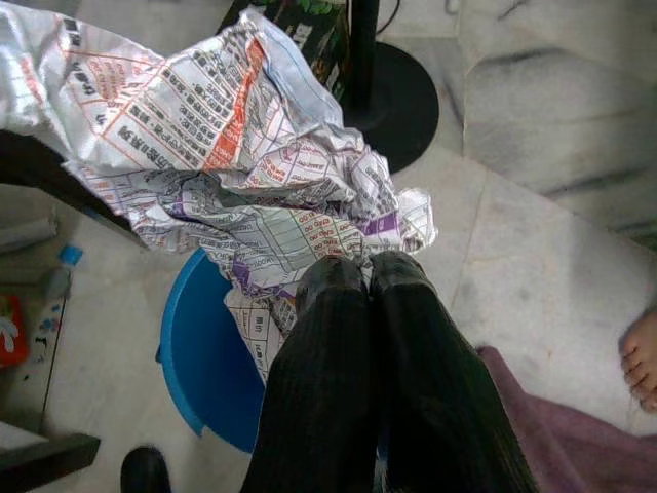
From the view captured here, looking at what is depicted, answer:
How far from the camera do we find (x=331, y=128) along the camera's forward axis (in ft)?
0.392

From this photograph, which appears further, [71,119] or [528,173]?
[528,173]

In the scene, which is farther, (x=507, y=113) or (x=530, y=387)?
(x=507, y=113)

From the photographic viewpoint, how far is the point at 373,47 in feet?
2.040

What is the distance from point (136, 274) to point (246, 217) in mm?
699

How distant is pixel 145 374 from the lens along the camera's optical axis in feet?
2.218

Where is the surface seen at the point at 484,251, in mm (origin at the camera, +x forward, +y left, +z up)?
(701, -261, -13)

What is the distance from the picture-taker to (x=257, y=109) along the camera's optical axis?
10.5 cm

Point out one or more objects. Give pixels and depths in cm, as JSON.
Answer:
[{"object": "crumpled newspaper", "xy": [236, 153], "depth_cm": 10.1}]

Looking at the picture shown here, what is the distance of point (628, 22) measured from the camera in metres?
0.837

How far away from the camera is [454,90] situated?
0.783 m

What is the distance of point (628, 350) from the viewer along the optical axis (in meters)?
0.638

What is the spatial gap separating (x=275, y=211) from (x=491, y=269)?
2.142ft

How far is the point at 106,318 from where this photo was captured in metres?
0.709

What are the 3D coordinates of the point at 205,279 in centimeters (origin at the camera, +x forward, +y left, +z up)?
(46.3, 13.6, -4.0)

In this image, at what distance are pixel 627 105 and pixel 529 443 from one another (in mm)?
682

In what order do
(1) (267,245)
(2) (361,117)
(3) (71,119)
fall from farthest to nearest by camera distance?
1. (2) (361,117)
2. (1) (267,245)
3. (3) (71,119)

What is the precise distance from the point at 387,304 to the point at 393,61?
0.797 meters
